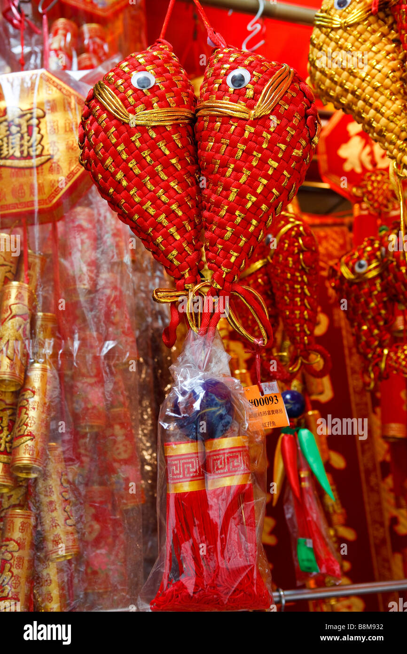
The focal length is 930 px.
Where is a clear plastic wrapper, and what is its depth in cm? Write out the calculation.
Position in the image: (207, 491)
Edge pixels: (206, 337), (209, 610)
Apparent size = sqrt((209 - 206)**2 + (610 - 337)**2) = 273 px
Real size ~ 18.9 cm
Depth = focal length * real size / apparent size = 930 * 18.9 / 273 = 64.4 cm
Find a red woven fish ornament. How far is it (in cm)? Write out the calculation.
Position in the image: (149, 159)
Edge pixels: (130, 54), (172, 342)
Apparent size = sqrt((172 - 130)**2 + (342 - 54)**2) = 291 px
Real size ~ 21.5 cm
Depth = focal length * real size / apparent size = 930 * 21.5 / 291 = 68.7 cm
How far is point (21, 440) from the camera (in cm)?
74.4
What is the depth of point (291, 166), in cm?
69.0
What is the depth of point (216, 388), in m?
0.657
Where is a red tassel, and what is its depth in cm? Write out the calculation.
Position in the image: (234, 524)
Edge pixels: (223, 437), (244, 608)
Apparent size = sqrt((244 - 223)**2 + (608 - 437)**2) = 172 px
Real size ~ 11.8 cm
Depth = focal length * real size / apparent size = 930 * 11.8 / 172 = 63.8 cm
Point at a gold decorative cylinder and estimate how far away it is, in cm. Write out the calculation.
Position in the image: (56, 508)
Edge pixels: (51, 442), (61, 560)
Apparent size = sqrt((61 - 51)**2 + (560 - 442)**2) = 118 px
Real size ~ 9.6 cm
Depth = focal length * real size / apparent size = 930 * 9.6 / 118 = 75.7 cm
